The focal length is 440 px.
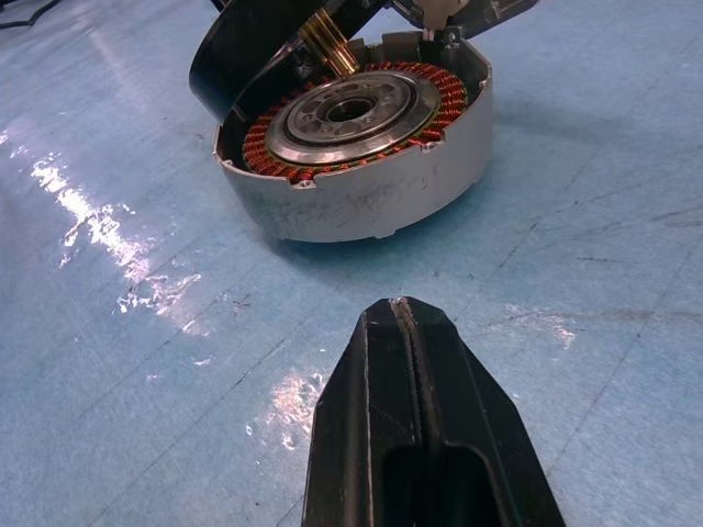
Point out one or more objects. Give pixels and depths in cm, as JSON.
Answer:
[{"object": "motor housing", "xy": [363, 204], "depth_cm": 12.5}]

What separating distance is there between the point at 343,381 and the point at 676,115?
15.7 centimetres

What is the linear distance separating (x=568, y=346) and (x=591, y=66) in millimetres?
137

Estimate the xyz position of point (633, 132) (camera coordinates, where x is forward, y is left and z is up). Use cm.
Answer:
(15.1, -10.0, 4.7)

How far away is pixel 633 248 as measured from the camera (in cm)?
12.2

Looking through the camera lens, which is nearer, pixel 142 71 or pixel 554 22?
pixel 554 22

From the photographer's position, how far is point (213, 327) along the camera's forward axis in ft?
0.467

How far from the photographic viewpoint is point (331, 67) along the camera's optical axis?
0.173m

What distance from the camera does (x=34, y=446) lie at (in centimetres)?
12.9

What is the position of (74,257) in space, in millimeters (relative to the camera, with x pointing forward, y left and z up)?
(190, 121, 3)

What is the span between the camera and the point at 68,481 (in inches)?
4.68

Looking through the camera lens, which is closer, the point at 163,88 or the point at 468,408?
the point at 468,408

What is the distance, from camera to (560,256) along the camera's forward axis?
12.6cm

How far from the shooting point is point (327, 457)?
2.41 inches

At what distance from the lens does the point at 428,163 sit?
0.121 meters

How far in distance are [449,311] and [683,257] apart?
0.064m

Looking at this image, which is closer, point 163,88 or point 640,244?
point 640,244

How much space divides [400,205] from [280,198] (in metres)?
0.035
